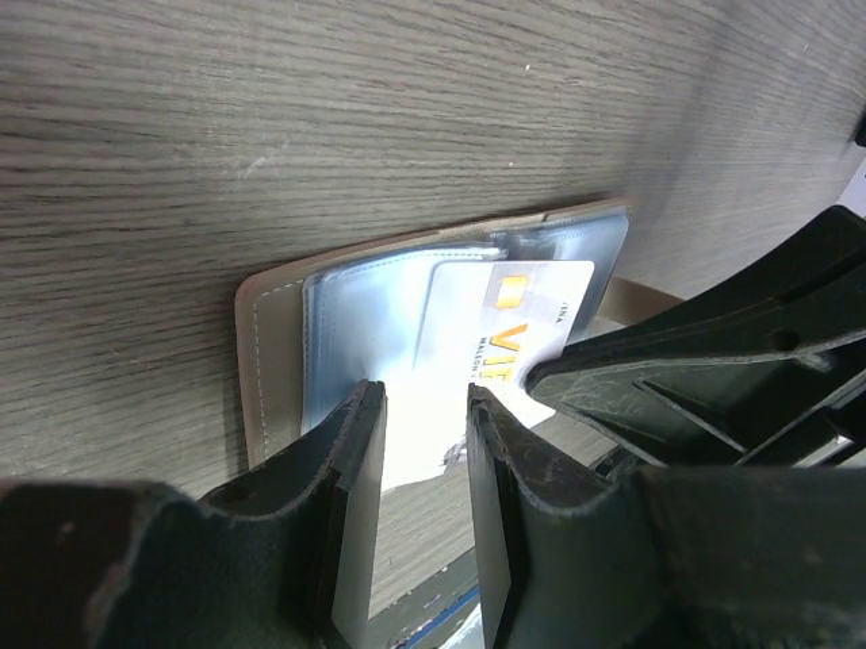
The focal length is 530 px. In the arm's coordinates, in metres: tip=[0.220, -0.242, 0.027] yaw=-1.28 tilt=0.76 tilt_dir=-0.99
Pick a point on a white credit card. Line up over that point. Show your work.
White credit card: at (501, 304)
Spot straight below the gripper: (401, 375)
Error right in the image ≈ 0.035 m
Error up in the image ≈ 0.012 m
Image right, in the arm's axes = (cos(yaw), sin(yaw)) = (cos(-1.28), sin(-1.28)) = (0.287, -0.958)
Image up, in the arm's axes = (-sin(yaw), cos(yaw)) = (0.958, 0.287)
Move = error right · image right + error up · image up = 0.035 · (0.287, -0.958) + 0.012 · (0.958, 0.287) = (0.022, -0.030) m
New position = tip + move = (0.220, -0.242) + (0.022, -0.030) = (0.242, -0.272) m
Length of the move = √(0.022² + (-0.030)²) = 0.037 m
Already lined up (within 0.02 m)? 0.037 ≥ 0.02, so no
